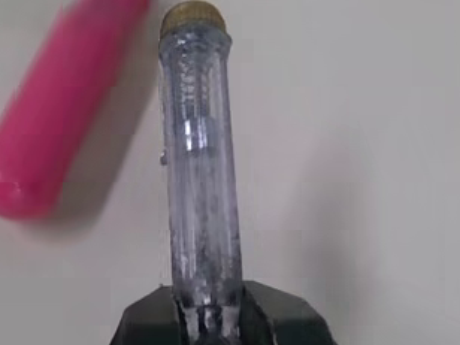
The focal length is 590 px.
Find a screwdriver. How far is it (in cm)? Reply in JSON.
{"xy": [27, 156], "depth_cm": 14.8}
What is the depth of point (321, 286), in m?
0.15
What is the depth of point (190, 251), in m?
0.10
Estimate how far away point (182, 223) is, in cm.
9.9
